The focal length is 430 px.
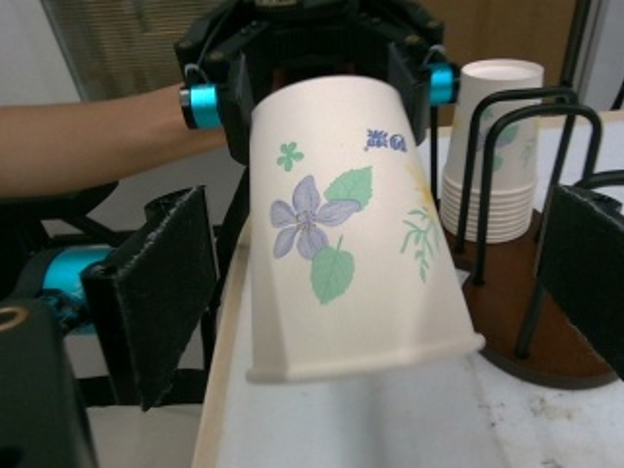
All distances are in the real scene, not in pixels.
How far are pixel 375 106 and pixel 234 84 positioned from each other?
56 millimetres

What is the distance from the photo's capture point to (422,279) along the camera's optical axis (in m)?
0.107

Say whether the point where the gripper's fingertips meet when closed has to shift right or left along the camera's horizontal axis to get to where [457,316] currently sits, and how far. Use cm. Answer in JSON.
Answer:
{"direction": "right", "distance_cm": 2.1}

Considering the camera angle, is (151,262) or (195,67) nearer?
(151,262)

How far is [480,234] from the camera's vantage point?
259 mm

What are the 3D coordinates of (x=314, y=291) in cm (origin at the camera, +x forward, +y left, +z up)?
(10.7, -0.1, -1.5)

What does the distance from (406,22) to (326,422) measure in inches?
8.00

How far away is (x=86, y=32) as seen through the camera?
1.820m

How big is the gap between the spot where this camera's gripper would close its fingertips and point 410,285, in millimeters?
12

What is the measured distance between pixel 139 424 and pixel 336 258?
0.364 meters

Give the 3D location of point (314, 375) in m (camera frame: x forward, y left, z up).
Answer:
(0.101, -0.001, -0.034)

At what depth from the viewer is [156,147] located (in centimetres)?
35.0

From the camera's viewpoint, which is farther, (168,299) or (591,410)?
(591,410)

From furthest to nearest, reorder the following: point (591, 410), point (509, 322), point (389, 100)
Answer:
point (509, 322) → point (591, 410) → point (389, 100)

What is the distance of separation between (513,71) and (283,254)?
240 millimetres

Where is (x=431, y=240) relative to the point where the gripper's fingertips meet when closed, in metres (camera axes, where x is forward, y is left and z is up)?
(0.003, -0.016, 0.005)

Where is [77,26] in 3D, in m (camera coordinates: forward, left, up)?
(1.806, 0.963, 0.855)

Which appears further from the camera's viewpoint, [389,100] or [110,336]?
[389,100]

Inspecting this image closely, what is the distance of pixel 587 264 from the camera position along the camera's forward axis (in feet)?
0.245

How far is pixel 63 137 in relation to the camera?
35.6 cm

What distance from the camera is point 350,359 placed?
0.099 metres

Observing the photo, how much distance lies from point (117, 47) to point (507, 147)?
1.987 meters

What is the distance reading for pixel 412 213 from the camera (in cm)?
11.3

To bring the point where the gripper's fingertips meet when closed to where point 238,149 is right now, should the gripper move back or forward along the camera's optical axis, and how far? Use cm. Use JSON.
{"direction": "forward", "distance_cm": 3.8}

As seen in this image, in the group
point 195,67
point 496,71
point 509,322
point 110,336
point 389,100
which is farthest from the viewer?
point 496,71

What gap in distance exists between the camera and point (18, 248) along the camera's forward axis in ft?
1.635

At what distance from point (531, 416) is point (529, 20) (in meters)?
1.831
